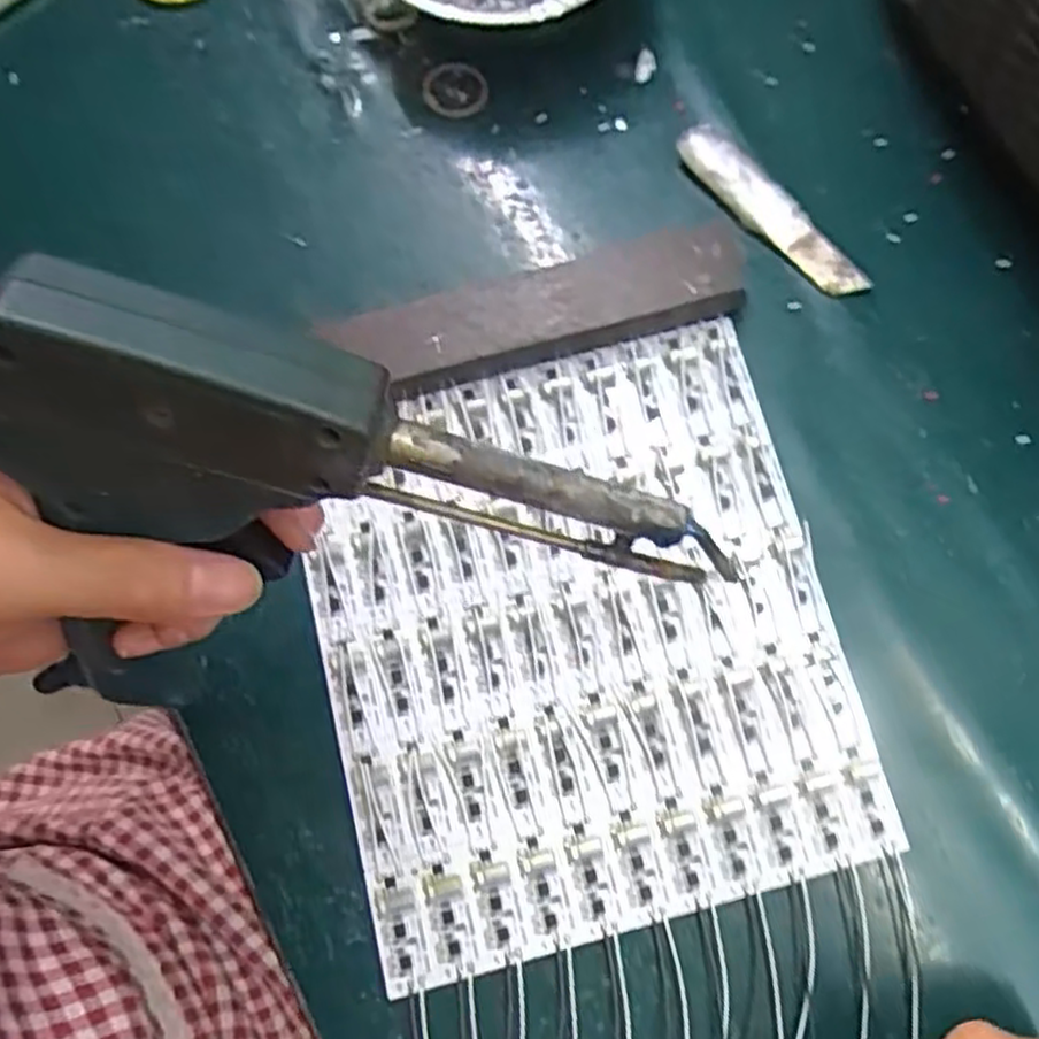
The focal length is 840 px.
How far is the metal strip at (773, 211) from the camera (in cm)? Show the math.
Edge pixels: (685, 130), (856, 295)
Actual span ≈ 10.4 cm
Span in the image = √((856 − 685)² + (295 − 130)²) = 238 px
Depth = focal length × actual span / span in the image = 840 × 10.4 / 238 = 36.7 cm
